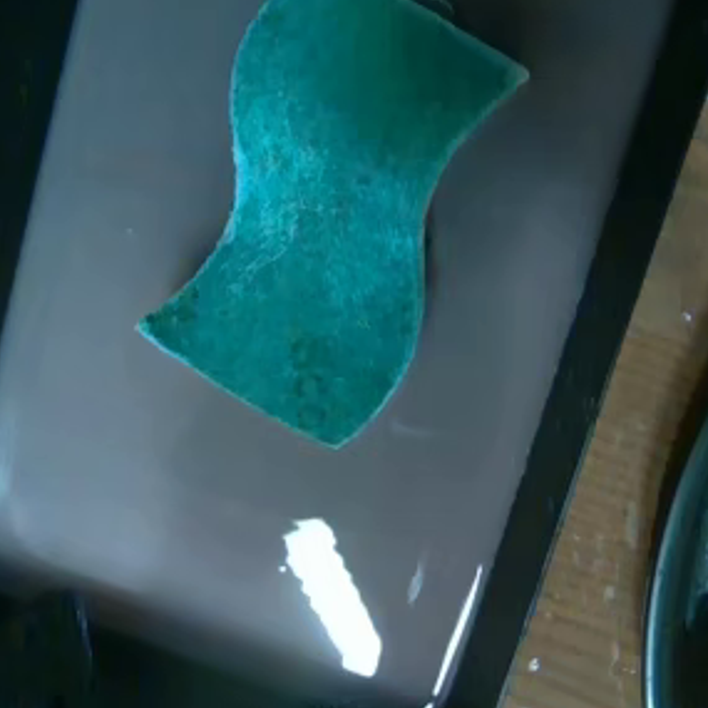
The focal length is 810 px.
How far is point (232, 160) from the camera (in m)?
0.244
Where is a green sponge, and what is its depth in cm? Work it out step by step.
Pixel: (368, 85)
Edges: (245, 400), (408, 0)
Apparent size = sqrt((408 - 245)^2 + (400 - 0)^2) = 432 px
Actual size: about 11.2 cm
Distance = focal length * actual size / apparent size = 810 * 11.2 / 432 = 21.0 cm
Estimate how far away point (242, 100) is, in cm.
21.6
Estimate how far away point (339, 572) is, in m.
0.256
